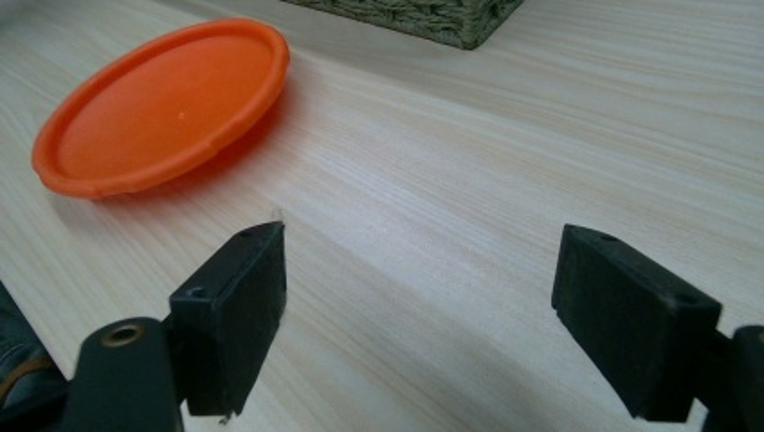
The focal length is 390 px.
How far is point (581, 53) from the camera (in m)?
0.211
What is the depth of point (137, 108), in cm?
24.3
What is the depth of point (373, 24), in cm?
26.3
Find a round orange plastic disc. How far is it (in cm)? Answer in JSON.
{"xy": [175, 99], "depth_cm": 24.4}
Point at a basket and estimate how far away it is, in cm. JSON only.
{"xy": [456, 22], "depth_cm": 22.1}
